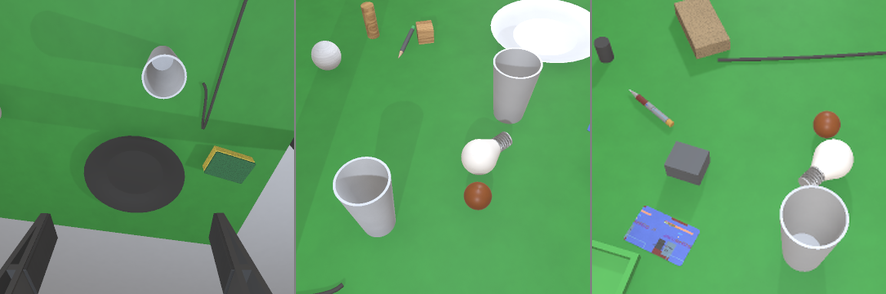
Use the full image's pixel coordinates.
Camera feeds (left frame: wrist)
- Should the hand be moved left or right to match up with the cup?
a: left
b: right
- b
- Along the gripper's axis, how far is the cup ahead of the jaws?
a: 66.4 centimeters
b: 37.2 centimeters
- b
